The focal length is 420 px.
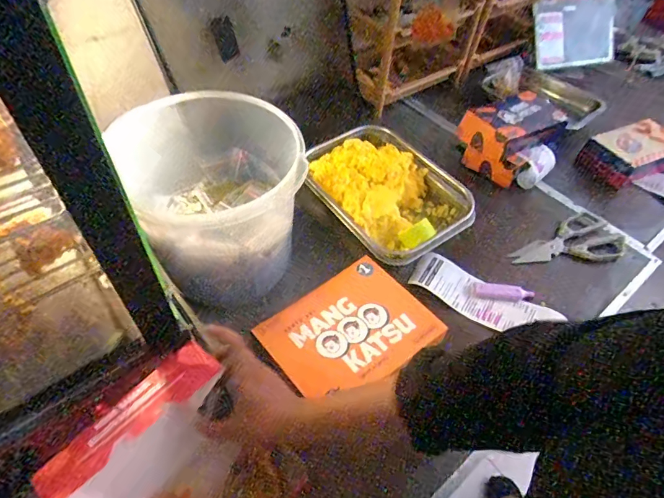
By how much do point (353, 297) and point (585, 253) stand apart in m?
0.425

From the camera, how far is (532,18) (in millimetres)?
1006

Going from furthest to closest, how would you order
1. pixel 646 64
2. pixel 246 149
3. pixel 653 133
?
pixel 646 64, pixel 653 133, pixel 246 149

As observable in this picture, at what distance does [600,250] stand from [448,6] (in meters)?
0.550

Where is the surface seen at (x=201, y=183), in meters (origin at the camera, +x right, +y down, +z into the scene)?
(-0.208, -0.105, 0.676)

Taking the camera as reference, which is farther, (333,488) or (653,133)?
(653,133)

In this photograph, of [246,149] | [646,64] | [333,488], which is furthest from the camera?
[646,64]

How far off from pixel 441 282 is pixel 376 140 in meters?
0.326

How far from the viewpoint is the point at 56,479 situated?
361mm

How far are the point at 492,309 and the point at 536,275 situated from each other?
12.3cm

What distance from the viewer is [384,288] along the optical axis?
624mm

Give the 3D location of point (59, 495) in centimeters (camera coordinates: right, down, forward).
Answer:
(-22.5, 20.4, 35.0)

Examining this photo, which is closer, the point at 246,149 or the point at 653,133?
the point at 246,149

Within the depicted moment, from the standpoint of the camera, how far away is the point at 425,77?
39.84 inches

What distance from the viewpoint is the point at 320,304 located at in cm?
60.9

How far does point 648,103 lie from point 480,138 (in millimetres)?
726

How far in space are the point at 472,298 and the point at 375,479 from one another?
320mm

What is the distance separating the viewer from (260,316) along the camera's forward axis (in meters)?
0.631

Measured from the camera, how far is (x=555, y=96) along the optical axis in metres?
1.031

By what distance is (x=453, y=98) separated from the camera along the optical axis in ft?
3.460

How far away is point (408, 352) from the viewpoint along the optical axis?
0.561 m

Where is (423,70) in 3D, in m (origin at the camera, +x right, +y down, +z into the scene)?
(0.215, -0.419, 0.998)

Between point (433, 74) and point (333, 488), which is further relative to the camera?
point (433, 74)
